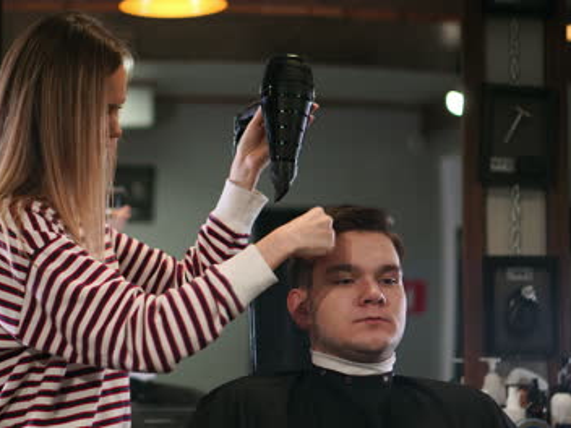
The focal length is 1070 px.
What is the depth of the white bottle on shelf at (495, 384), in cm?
334.8
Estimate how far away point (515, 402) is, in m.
3.189
